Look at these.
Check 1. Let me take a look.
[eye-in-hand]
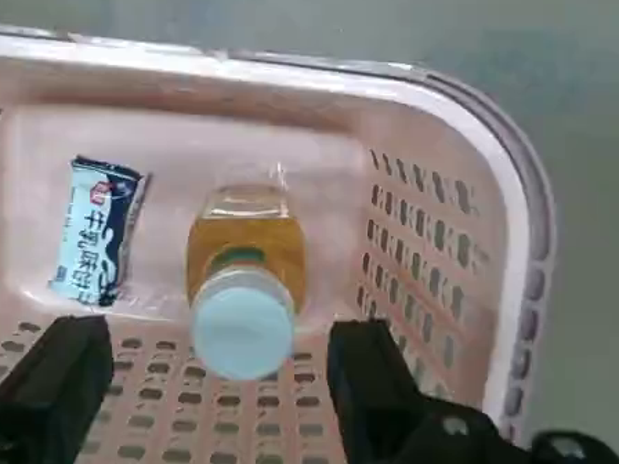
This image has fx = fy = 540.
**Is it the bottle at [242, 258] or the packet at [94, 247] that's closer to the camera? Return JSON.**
{"result": "bottle"}

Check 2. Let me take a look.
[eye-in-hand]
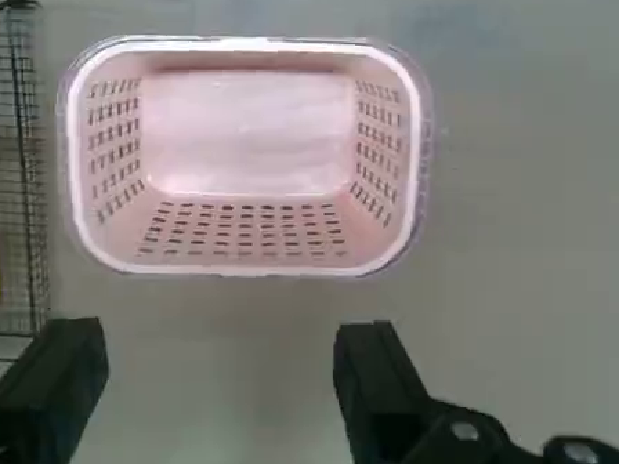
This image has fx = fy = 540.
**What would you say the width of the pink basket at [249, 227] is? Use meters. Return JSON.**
{"result_m": 0.198}

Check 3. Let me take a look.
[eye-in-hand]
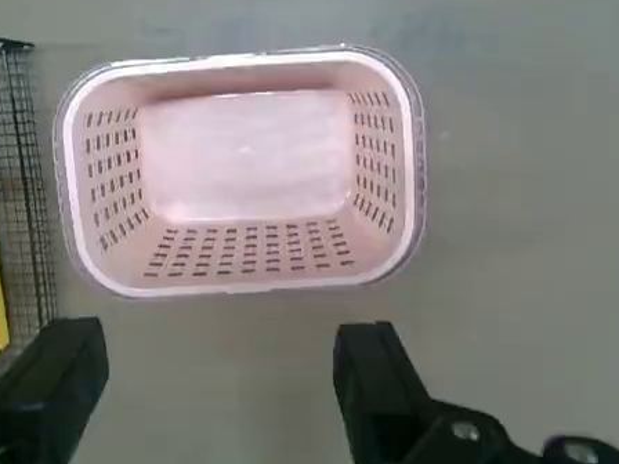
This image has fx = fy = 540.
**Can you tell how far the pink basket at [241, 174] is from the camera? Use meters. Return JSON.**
{"result_m": 0.603}

